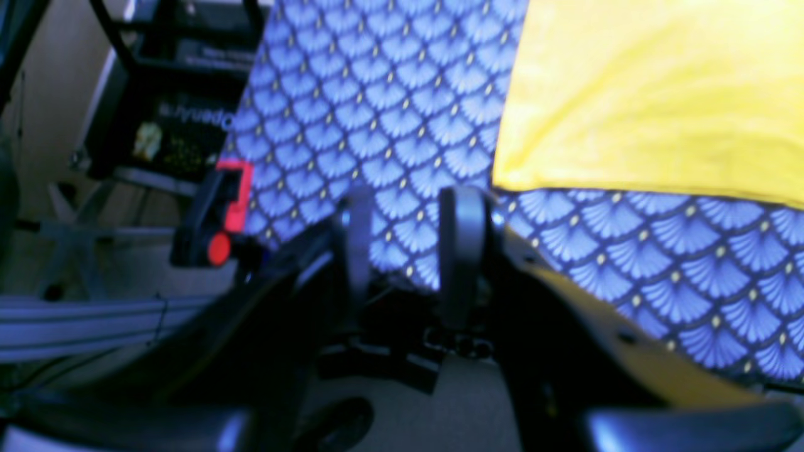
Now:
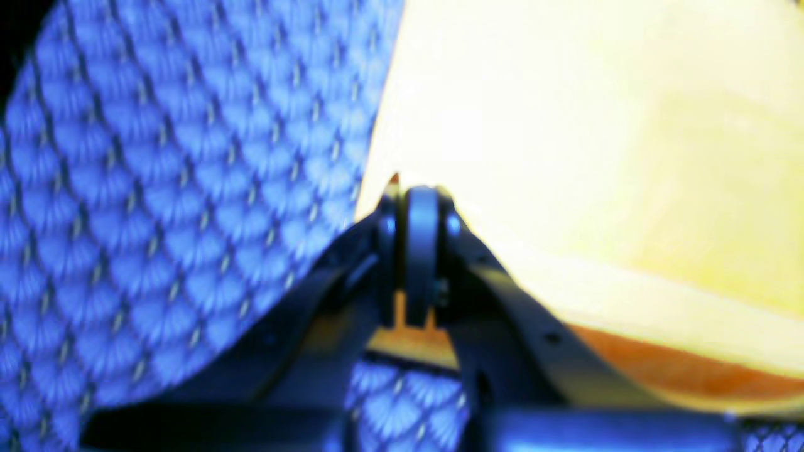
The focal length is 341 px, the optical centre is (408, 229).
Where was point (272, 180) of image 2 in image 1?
out of view
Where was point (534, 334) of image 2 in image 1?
on the gripper
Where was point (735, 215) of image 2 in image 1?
out of view
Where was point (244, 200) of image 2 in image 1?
out of view
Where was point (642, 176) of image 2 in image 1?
out of view
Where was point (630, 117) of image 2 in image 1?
out of view
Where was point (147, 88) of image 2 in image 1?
out of view
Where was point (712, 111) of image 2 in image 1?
out of view
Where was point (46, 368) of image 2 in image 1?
[353, 42]
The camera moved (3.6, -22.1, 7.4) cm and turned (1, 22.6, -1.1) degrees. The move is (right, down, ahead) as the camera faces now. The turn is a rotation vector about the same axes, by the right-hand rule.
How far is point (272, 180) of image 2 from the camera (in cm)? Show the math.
Same point in image 1: out of view, so can't triangulate
Depth ≈ 20.2 cm
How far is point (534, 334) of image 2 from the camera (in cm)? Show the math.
Same point in image 1: it moves with the camera, so can't triangulate
Depth ≈ 6.2 cm
